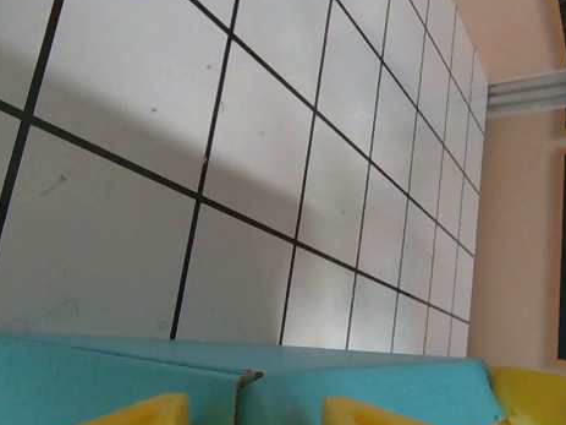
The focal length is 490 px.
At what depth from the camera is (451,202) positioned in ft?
2.15

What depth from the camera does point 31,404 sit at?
4.77 inches

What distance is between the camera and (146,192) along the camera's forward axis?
0.23 metres

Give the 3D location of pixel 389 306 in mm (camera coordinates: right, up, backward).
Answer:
(104, -93, -479)

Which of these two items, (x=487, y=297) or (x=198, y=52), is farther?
(x=487, y=297)

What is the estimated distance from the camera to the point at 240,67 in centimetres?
29.3

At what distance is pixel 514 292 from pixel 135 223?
0.67 meters

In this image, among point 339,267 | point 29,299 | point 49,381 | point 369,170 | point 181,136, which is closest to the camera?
point 49,381

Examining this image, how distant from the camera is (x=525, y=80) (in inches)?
31.87

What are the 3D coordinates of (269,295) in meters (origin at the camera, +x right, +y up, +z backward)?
(-0.009, -0.054, -0.313)

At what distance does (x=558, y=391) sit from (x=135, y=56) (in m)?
0.25

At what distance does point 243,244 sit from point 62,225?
4.74 inches

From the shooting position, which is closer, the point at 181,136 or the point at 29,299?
the point at 29,299

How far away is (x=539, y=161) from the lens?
79.2 centimetres

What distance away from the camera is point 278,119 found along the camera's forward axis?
0.33 metres

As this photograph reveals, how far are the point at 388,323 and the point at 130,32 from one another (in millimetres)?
361

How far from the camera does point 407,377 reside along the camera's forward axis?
0.467 ft

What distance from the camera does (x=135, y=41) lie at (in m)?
0.23

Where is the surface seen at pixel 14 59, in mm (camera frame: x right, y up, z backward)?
(-102, 58, -179)

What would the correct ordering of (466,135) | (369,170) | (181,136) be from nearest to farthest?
(181,136)
(369,170)
(466,135)

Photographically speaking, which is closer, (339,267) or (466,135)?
(339,267)

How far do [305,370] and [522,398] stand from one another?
0.17 m
